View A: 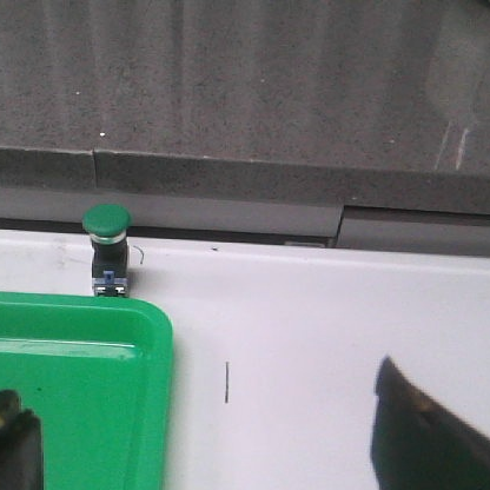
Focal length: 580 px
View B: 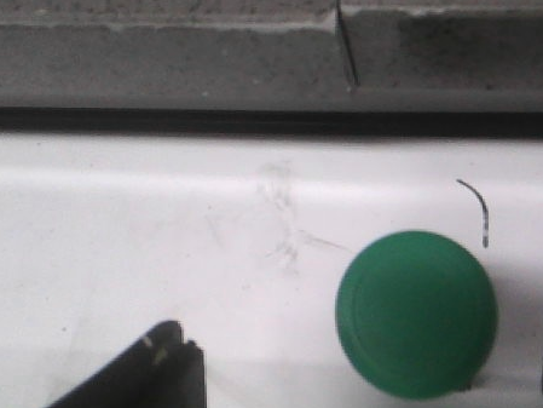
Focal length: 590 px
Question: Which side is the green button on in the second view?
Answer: right

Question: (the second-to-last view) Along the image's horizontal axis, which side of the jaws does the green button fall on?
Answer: left

